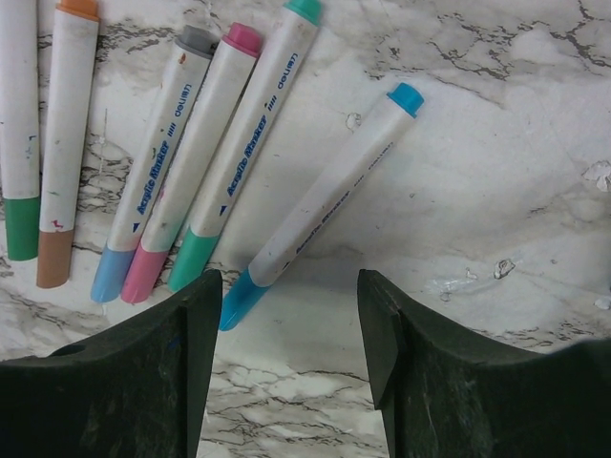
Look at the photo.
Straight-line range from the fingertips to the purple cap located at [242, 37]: 3.4in.
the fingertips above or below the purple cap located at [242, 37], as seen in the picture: Below.
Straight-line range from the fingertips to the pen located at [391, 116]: 2.8in.
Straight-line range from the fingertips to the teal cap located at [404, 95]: 3.1in.
